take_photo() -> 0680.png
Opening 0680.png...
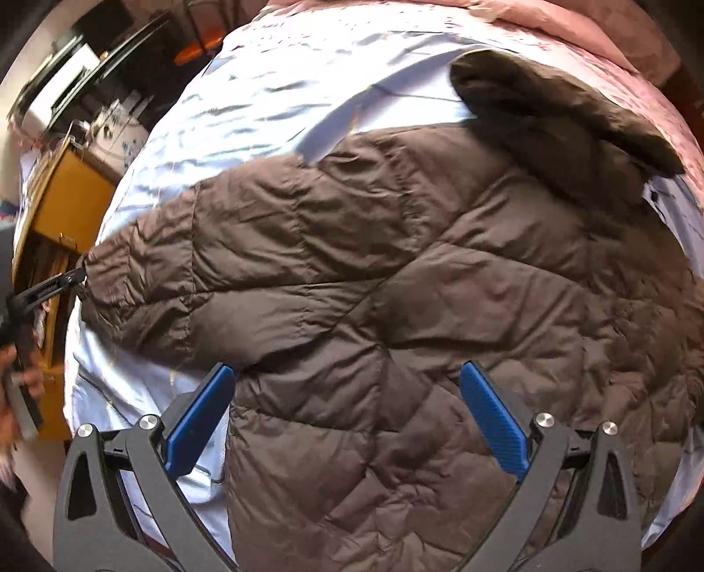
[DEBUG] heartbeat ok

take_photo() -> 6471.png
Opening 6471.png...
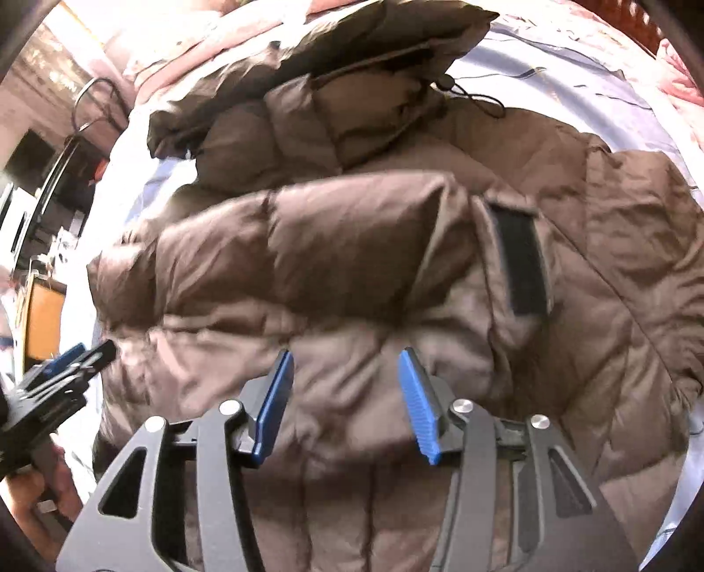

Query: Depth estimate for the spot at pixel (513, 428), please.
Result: 6.6 cm
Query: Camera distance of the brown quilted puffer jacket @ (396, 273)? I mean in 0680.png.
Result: 20.7 cm
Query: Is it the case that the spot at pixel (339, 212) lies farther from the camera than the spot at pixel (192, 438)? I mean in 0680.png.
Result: Yes
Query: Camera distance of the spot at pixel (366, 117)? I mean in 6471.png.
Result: 25.9 cm
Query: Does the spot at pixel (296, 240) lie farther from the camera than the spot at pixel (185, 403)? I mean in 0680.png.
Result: Yes
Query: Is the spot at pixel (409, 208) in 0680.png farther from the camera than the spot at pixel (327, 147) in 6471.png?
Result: No
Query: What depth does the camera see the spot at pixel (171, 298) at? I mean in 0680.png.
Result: 22.3 cm
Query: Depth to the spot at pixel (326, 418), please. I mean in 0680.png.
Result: 18.4 cm
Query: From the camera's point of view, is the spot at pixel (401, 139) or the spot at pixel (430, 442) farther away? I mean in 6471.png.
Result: The spot at pixel (401, 139)
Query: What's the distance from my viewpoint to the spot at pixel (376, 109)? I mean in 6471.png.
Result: 25.7 cm
